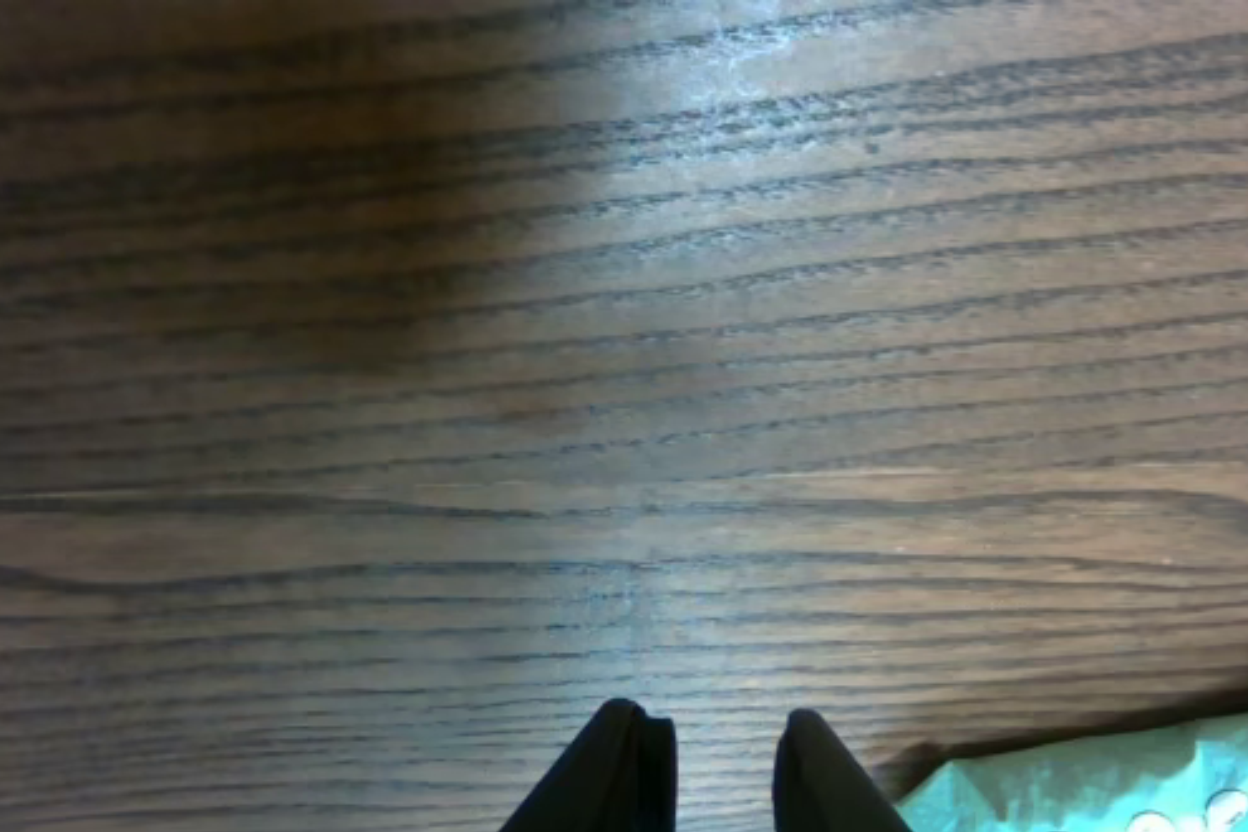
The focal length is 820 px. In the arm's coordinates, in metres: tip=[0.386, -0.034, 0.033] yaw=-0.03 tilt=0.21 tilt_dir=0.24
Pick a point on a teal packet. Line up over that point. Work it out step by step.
Teal packet: at (1219, 810)
Going straight down, the gripper lands at: (657, 565)
Gap right in the image ≈ 0.115 m
Gap up in the image ≈ -0.066 m
Image right, in the arm's axes = (cos(yaw), sin(yaw)) = (cos(-0.03), sin(-0.03)) = (1.000, -0.030)
Image up, in the arm's axes = (-sin(yaw), cos(yaw)) = (0.030, 1.000)
Move = gap right × image right + gap up × image up = 0.115 × (1.000, -0.030) + (-0.066) × (0.030, 1.000) = (0.113, -0.069) m
Goal = tip + move = (0.386, -0.034) + (0.113, -0.069) = (0.499, -0.103) m
Distance to move = √(0.113² + (-0.069)²) = 0.132 m
Lined up already (within 0.02 m)? 0.132 ≥ 0.02, so no
